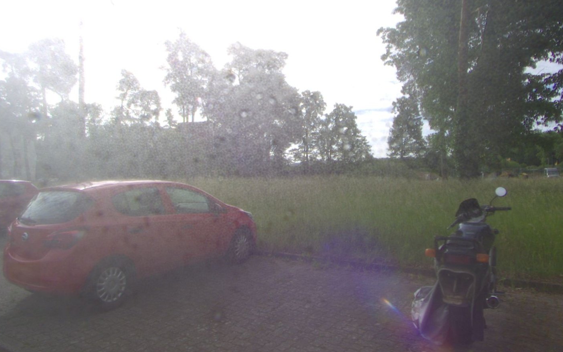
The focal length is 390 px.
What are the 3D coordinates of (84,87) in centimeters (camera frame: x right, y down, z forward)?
(-1353, -587, 2678)

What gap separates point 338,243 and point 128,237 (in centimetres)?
370

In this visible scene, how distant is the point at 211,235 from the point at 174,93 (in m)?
52.8

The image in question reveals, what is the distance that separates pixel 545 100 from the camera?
22540 millimetres

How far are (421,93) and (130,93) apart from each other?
2201 inches

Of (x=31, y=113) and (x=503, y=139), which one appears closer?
(x=503, y=139)

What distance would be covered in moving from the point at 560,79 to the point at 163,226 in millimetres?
25386

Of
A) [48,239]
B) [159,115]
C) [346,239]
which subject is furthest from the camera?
[159,115]

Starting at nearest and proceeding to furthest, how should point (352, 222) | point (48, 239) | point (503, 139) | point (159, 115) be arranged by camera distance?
point (48, 239), point (352, 222), point (503, 139), point (159, 115)

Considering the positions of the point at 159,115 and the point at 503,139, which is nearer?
the point at 503,139

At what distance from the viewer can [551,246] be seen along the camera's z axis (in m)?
5.51

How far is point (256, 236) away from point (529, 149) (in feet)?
82.5

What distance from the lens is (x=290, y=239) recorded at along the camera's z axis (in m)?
7.49

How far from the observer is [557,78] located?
23258 mm

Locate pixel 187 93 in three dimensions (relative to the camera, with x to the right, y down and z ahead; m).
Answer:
(-11.59, -9.65, 47.94)

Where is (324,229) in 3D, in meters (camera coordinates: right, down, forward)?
(0.81, 0.98, 7.45)

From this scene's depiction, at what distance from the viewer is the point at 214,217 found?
20.2 ft

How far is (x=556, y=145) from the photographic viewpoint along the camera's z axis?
871 inches

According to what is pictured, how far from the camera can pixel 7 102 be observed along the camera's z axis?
227 feet

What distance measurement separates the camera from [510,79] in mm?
18233

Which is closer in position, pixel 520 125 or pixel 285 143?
pixel 520 125

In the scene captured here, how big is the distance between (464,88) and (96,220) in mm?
22054

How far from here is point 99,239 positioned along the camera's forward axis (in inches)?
176
